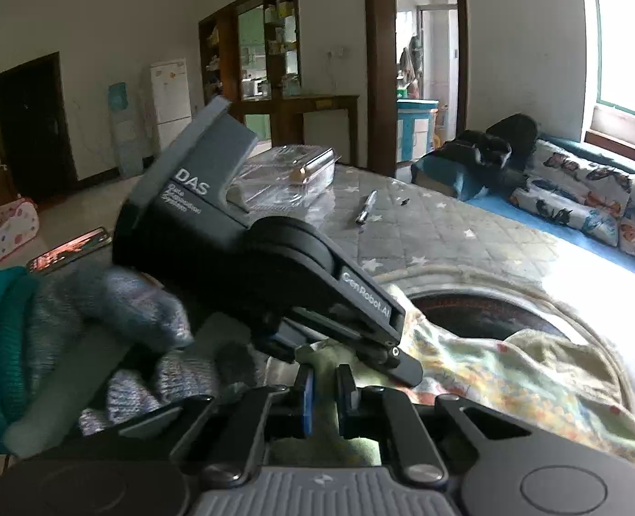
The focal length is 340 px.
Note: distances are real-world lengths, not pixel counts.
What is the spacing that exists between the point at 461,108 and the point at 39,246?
3594 mm

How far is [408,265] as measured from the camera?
0.386 metres

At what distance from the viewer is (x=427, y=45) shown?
11.758 feet

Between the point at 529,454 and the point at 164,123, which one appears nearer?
the point at 529,454

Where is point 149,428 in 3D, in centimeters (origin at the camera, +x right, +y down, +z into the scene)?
(-4.0, 3.9, 6.6)

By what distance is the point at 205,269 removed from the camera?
14.3cm

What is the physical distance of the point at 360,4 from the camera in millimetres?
2200

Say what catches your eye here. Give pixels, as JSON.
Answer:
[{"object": "clear plastic box", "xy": [287, 174]}]

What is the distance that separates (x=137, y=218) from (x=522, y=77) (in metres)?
2.206

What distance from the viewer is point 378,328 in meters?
0.153

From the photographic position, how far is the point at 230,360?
14.5cm

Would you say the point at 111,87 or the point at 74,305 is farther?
the point at 111,87

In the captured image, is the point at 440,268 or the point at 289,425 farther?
the point at 440,268

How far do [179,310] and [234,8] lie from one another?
474.6 centimetres

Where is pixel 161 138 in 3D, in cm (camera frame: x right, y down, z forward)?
(-199.6, -157.7, 392.6)

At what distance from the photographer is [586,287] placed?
0.332 m

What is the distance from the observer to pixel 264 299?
15.2 centimetres

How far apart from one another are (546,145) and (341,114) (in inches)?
68.81
